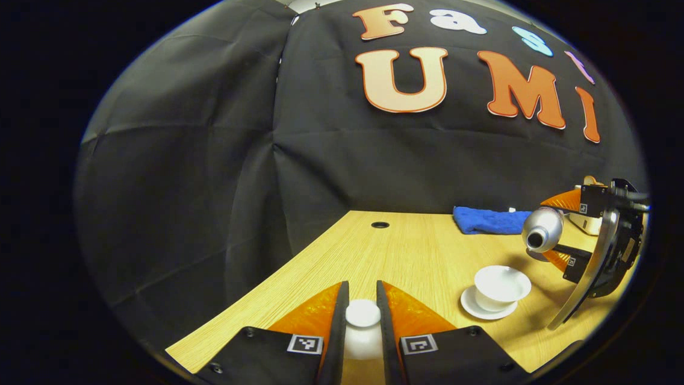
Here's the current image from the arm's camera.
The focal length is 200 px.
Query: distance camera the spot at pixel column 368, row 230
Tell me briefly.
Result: Roughly 52.4cm from the viewpoint.
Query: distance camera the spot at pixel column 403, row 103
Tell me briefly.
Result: Roughly 56.2cm from the viewpoint.
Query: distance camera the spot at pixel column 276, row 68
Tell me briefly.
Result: Roughly 63.2cm from the viewpoint.
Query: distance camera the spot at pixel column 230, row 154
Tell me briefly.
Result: Roughly 50.5cm from the viewpoint.
